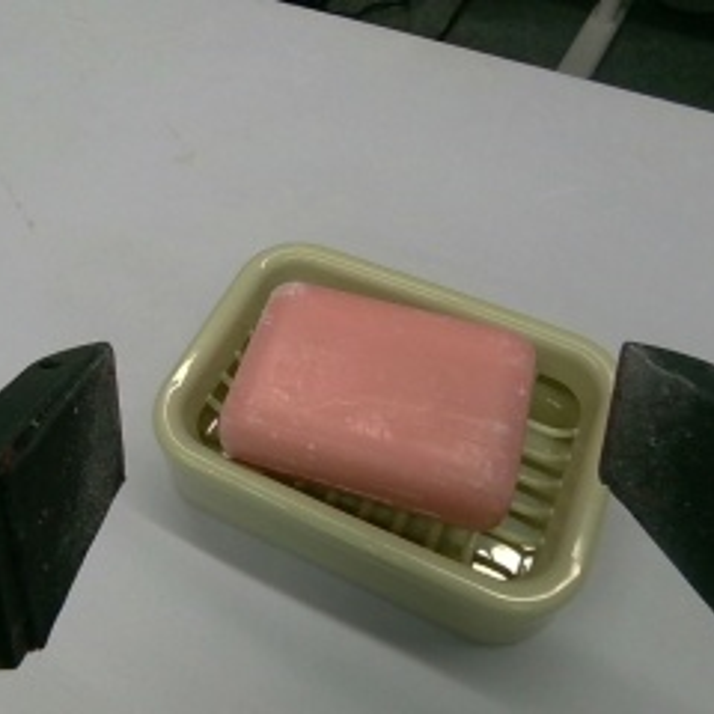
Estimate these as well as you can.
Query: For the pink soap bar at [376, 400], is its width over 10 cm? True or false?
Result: False
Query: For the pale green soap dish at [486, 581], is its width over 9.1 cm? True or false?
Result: True
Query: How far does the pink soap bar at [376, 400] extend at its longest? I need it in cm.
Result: 7.4 cm
